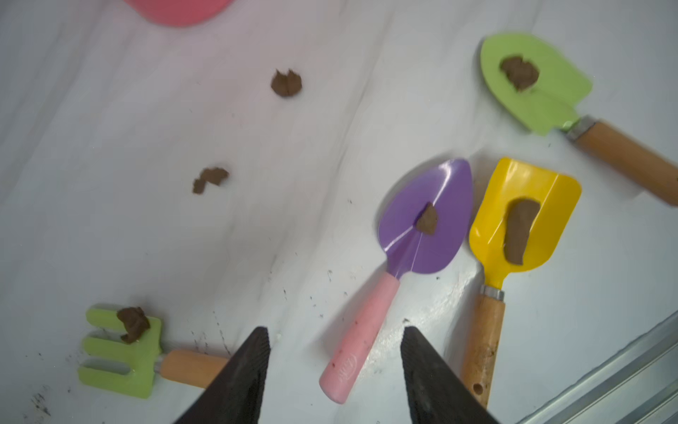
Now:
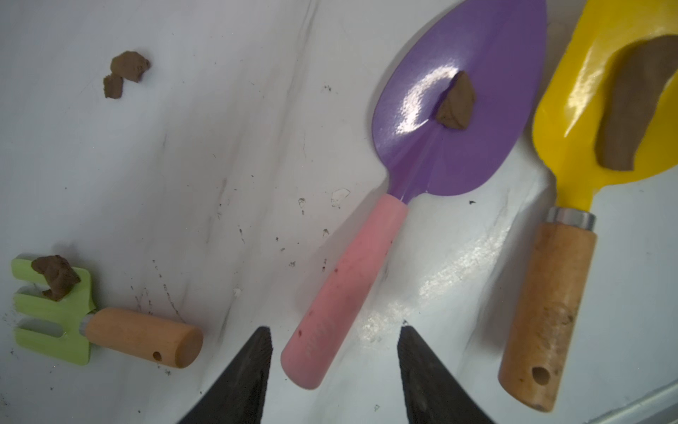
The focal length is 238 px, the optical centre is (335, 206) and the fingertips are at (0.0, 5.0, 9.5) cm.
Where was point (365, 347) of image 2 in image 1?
[370, 377]
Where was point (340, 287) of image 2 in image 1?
[359, 334]
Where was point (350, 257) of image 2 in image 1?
[365, 314]
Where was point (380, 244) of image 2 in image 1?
[383, 305]
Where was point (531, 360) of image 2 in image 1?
[472, 379]
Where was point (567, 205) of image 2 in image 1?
[490, 284]
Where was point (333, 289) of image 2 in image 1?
[355, 335]
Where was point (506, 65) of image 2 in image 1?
[454, 202]
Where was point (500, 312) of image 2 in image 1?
[457, 349]
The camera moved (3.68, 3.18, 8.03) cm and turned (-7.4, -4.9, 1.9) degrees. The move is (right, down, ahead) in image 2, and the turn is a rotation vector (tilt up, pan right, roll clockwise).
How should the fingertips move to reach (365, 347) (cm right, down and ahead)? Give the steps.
Match in image 1: (370, 377)
Lens distortion: small
Without the rotation = (370, 377) rotated by (7.4, 4.9, -1.9) degrees = (392, 335)
Disparity in x = 392 - 365 = 27 px
Pixels from centre = 392 - 335 = 57 px
Depth = (focal length × move right - pixels from centre × move ahead) / disparity = (238 × 3.68 - 57 × 8.03) / 27 = (875.84 - 457.71) / 27 = 418.13 / 27 = 15.5 cm
Right of the camera ≈ 1.9 cm
Down from the camera ≈ 8.6 cm
Offset = (right, down, depth) - fingertips = (1.9, 8.6, 15.5) - (0.0, 5.0, 9.5) = (1.9, 3.6, 6.0) cm
Between the fingers? no
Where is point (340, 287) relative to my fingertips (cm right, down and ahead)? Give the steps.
Match in image 1: (359, 334)
Lens distortion: small
Without the rotation = (359, 334) rotated by (7.4, 4.9, -1.9) degrees = (381, 297)
Disparity in x = 381 - 340 = 41 px
Pixels from centre = 381 - 335 = 46 px
Depth = (focal length × move right - pixels from centre × move ahead) / disparity = (238 × 3.68 - 46 × 8.03) / 41 = (875.84 - 369.38) / 41 = 506.46 / 41 = 12.4 cm
Right of the camera ≈ 0.2 cm
Down from the camera ≈ 3.9 cm
Offset = (right, down, depth) - fingertips = (0.2, 3.9, 12.4) - (0.0, 5.0, 9.5) = (0.2, -1.1, 2.9) cm
Between the fingers? no
